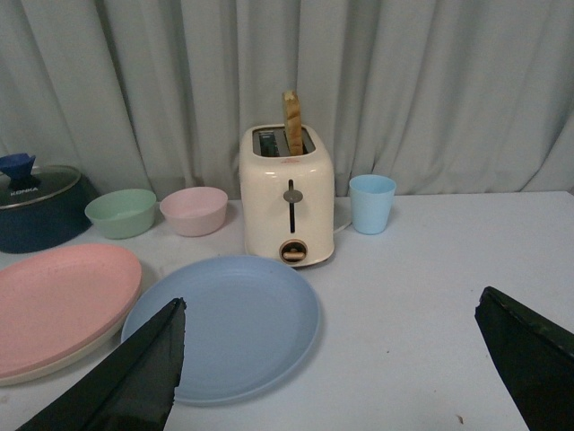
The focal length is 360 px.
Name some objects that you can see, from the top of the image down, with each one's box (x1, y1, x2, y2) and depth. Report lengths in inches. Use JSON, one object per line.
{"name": "gray curtain", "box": [0, 0, 574, 198], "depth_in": 24.1}
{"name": "bread slice", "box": [283, 90, 303, 156], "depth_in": 20.1}
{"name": "cream toaster", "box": [239, 124, 335, 267], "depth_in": 17.6}
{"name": "dark blue pot", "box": [0, 166, 98, 253], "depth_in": 22.3}
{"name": "light blue cup", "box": [350, 174, 396, 234], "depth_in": 22.5}
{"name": "pink bowl", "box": [160, 187, 228, 237], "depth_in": 27.0}
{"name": "green bowl", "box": [84, 189, 157, 239], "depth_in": 26.7}
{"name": "pink plate", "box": [0, 244, 142, 385], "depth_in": 18.6}
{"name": "blue plate", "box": [121, 256, 320, 406], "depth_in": 17.4}

